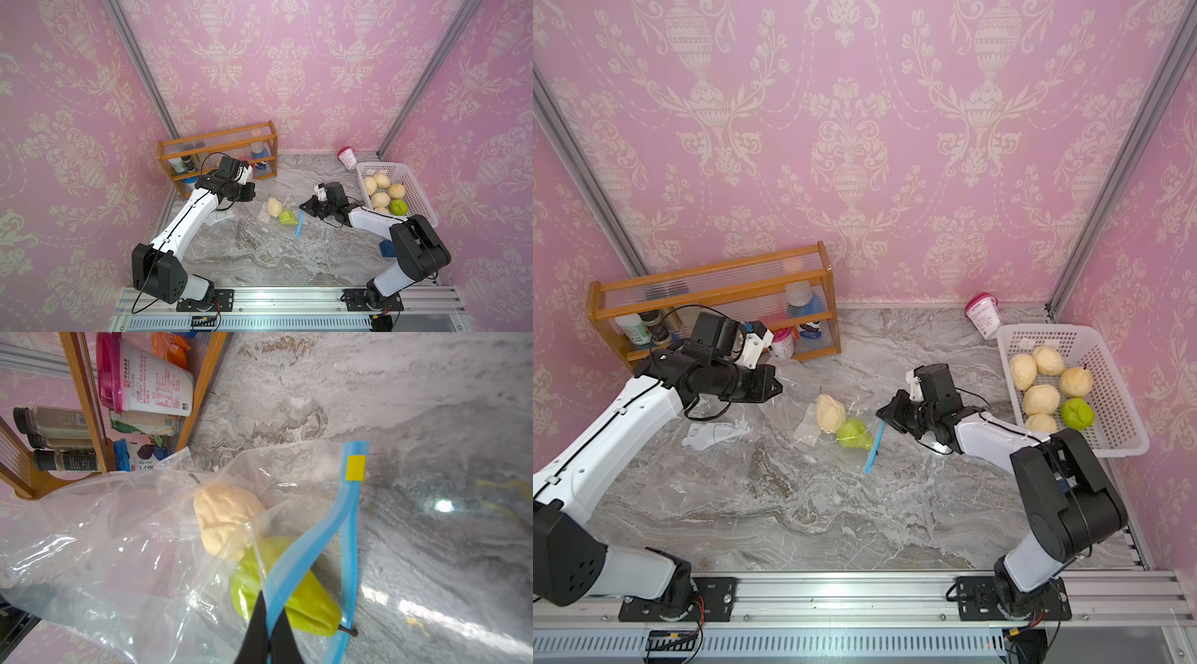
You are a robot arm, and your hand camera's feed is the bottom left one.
I want to know the distance between the gripper fingertips and the green pear @ column 308, row 605. Use millimeters. No need to be exact. Don't use digits.
Fifty-six millimetres.

In the image from the wrist camera, what shift lines the gripper up on the yellow slider @ column 355, row 467? Use millimeters. No need to be exact. Don't use digits.
Fifty-four millimetres right / fifty millimetres up.

What left-right and up-down translation of the end effector aligns it with the blue zip strip @ column 350, row 533, leaving depth alone? Use millimeters. No need to be exact. Don't use digits.
Sixty-one millimetres right / three millimetres up.

Distance the end effector must still advance to draw even with the blue zip strip @ column 350, row 533? Use millimeters. No need to be exact. Don't use digits.
Forty-nine millimetres.

